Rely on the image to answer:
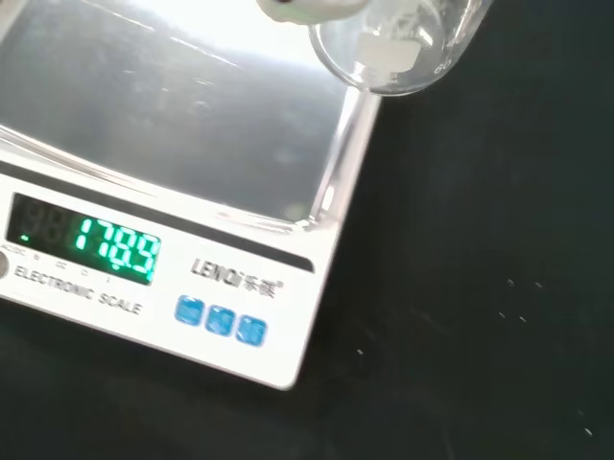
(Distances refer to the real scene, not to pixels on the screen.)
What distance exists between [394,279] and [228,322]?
101mm

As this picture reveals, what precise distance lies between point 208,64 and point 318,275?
0.120m

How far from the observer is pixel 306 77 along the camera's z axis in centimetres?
29.7

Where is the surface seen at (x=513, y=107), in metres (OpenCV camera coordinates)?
(0.131, -0.079, 0.378)

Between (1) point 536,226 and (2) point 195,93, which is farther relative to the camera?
(1) point 536,226

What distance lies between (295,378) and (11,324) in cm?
15.3

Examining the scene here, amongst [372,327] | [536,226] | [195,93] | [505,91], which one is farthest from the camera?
[505,91]

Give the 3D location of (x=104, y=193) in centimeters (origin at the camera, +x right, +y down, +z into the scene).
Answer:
(-10.1, -1.9, 28.9)

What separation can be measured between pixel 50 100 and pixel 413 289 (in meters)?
0.213

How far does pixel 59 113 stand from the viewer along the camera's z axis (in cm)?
28.0

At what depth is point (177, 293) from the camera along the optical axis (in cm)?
29.3

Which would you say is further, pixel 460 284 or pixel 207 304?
pixel 460 284

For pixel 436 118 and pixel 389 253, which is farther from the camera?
pixel 436 118

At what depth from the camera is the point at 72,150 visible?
273 mm

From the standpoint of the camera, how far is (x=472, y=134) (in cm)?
37.0

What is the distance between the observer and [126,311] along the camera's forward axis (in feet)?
0.975

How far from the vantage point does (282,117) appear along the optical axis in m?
0.289

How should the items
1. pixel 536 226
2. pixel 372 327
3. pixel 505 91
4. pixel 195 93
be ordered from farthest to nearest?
pixel 505 91 → pixel 536 226 → pixel 372 327 → pixel 195 93

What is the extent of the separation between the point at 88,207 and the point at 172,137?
0.056 metres

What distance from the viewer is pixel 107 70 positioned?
0.291 m

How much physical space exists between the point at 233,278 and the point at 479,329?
0.142m

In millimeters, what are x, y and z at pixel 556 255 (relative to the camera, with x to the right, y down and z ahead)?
(145, 14, 347)

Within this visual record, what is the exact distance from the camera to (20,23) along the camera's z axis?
0.969 ft
